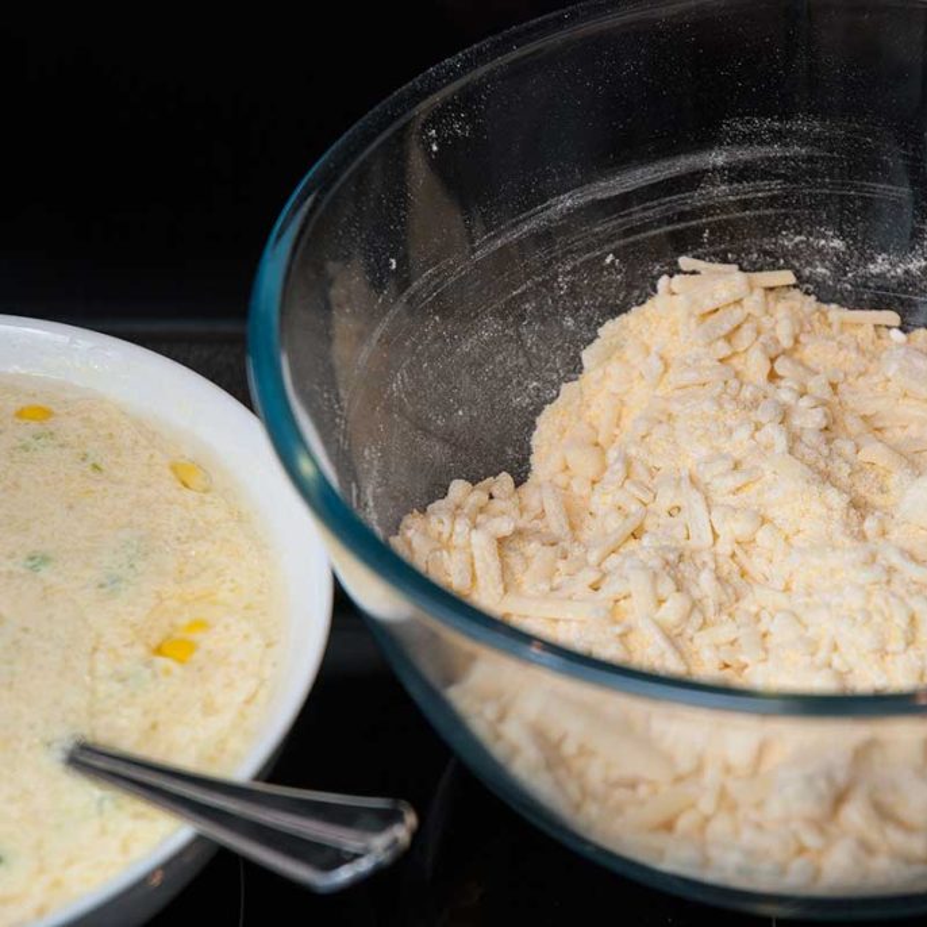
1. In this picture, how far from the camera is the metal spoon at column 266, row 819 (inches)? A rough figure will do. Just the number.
19
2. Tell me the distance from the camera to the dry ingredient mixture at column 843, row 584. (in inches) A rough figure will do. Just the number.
21
